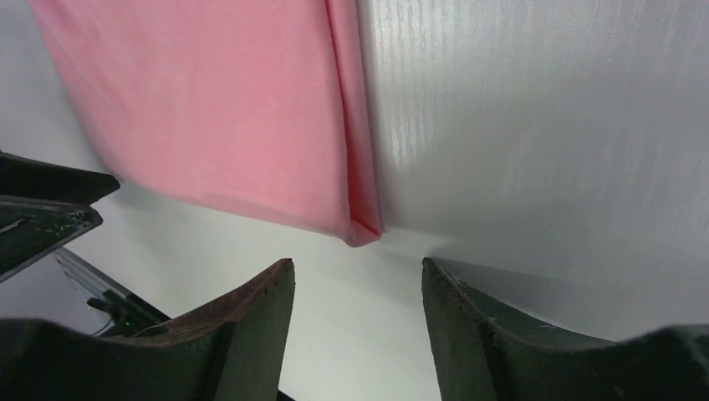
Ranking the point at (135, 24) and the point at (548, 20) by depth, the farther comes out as the point at (135, 24).
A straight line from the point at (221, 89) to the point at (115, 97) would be 10.4cm long.
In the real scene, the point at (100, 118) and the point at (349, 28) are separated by 21.3cm, point to point.
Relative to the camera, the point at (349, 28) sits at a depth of 11.8cm.
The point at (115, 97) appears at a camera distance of 21.8cm.
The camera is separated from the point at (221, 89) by 16.2cm.
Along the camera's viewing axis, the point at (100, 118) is 24.3cm out.
